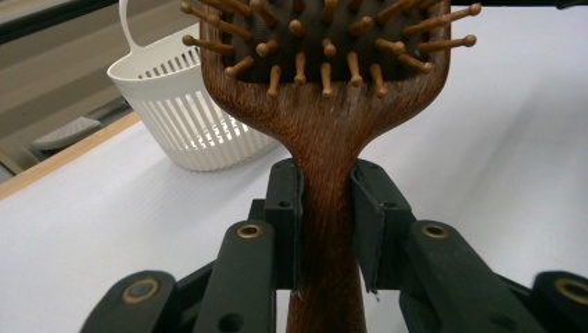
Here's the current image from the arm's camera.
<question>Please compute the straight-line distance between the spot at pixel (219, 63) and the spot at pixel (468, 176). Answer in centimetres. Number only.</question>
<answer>20.1</answer>
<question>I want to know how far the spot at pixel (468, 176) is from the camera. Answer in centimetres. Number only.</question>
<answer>21.7</answer>
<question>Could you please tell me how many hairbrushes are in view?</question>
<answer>One hairbrush</answer>
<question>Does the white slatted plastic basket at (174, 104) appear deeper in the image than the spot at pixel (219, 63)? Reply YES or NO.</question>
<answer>YES</answer>
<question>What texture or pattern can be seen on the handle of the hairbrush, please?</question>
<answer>Brown wood grain</answer>
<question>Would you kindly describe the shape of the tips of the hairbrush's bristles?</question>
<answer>The bristle tips are small and rounded, like little balls.</answer>
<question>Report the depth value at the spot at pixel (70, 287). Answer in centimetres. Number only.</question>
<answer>22.2</answer>
